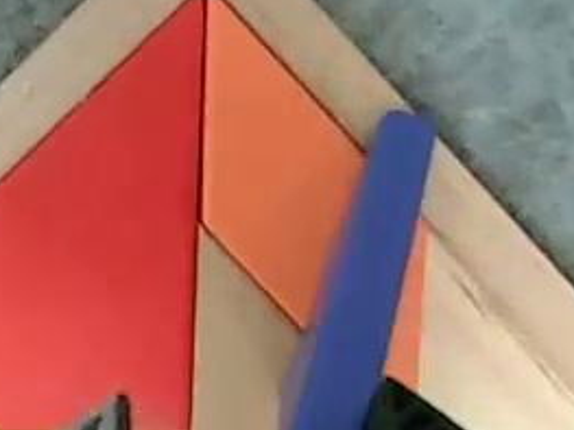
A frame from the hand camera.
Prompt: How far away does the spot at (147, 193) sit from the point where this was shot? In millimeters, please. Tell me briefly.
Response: The spot at (147, 193) appears at a camera distance of 153 mm.

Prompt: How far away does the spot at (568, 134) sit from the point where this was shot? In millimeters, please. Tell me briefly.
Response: The spot at (568, 134) appears at a camera distance of 162 mm.

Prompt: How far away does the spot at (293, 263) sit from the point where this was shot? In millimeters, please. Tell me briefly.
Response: The spot at (293, 263) appears at a camera distance of 154 mm.

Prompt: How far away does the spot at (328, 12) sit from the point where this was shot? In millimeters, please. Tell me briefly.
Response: The spot at (328, 12) appears at a camera distance of 161 mm.

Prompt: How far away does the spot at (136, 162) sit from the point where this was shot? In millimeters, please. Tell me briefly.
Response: The spot at (136, 162) appears at a camera distance of 153 mm.

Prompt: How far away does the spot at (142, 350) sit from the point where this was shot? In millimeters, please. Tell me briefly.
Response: The spot at (142, 350) appears at a camera distance of 154 mm.

